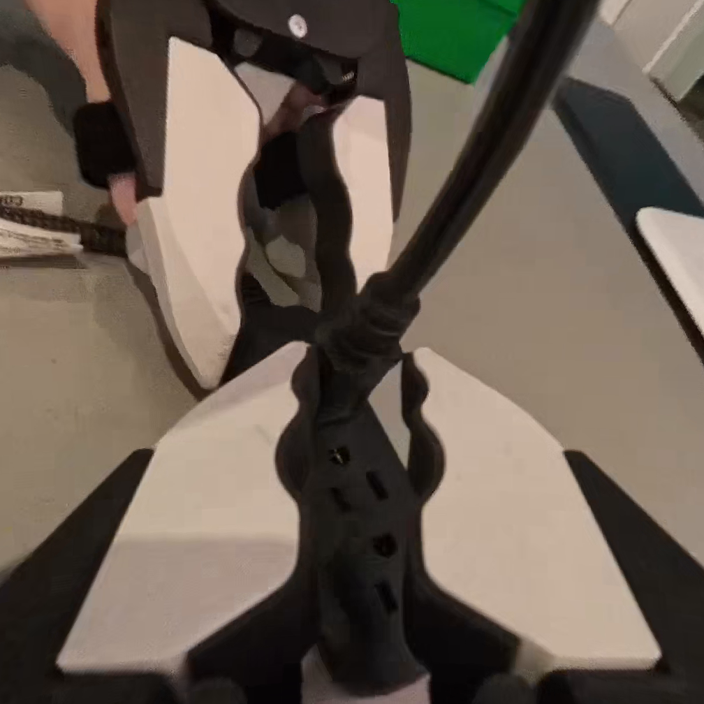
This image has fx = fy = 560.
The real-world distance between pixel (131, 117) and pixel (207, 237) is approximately 3 centimetres.
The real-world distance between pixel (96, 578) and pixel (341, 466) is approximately 9 centimetres.
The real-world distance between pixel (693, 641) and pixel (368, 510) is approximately 10 centimetres.
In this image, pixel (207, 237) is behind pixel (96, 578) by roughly 8 centimetres.
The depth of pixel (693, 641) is 6 centimetres.
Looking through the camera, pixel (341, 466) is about 16 centimetres away.
